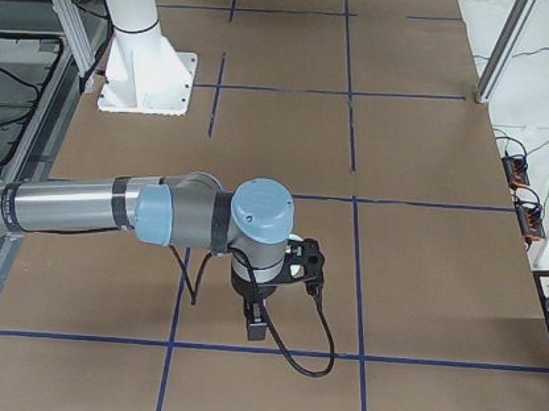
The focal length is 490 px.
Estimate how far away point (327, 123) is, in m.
1.399
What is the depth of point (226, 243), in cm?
59.5
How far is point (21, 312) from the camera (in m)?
1.062
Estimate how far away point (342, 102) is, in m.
1.448
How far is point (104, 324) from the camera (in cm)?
105.1
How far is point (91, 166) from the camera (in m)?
1.300
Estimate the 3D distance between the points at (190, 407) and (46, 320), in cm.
37.2
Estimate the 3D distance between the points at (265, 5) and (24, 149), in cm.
135.6
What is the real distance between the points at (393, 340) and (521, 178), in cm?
67.9
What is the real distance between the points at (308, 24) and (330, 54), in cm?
18.5
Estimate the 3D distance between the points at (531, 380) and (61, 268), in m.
1.035
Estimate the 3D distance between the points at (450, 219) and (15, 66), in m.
2.443
